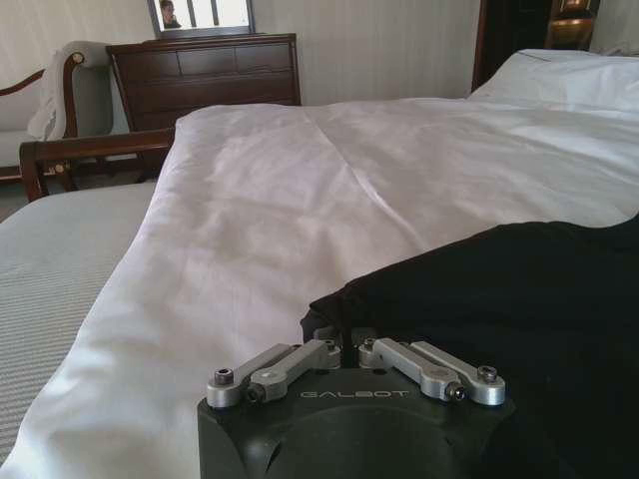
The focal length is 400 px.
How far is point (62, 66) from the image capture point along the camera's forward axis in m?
2.12

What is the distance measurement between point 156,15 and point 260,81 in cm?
87.4

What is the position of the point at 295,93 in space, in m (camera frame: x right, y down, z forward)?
(-0.185, -1.030, 2.668)

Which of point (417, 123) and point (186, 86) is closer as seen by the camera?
point (417, 123)

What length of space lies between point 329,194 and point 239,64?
2.36 m

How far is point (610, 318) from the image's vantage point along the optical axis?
0.26 metres

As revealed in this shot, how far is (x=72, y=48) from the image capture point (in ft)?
6.92

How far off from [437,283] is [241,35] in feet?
8.92

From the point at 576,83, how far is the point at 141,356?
123.0cm

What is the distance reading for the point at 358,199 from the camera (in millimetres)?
480

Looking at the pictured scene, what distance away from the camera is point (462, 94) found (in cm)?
339.8

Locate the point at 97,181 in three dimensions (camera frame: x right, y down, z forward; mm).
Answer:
(-1621, -462, 2824)

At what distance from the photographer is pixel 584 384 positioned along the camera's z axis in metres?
0.22

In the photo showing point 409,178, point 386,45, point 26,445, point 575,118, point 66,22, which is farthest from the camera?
point 386,45

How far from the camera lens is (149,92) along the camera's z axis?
8.168ft

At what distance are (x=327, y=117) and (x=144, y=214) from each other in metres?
0.53

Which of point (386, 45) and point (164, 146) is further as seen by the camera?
point (386, 45)

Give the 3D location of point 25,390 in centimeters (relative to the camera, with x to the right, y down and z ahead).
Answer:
(-36.0, 17.6, 47.5)

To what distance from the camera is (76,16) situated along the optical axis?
2.62 metres

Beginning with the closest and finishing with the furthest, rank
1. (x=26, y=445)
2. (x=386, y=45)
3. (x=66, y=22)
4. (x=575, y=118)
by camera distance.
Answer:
(x=26, y=445)
(x=575, y=118)
(x=66, y=22)
(x=386, y=45)

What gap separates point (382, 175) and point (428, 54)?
312.2 cm

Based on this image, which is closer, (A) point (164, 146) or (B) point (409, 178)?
(B) point (409, 178)

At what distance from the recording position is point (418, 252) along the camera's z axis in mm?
341
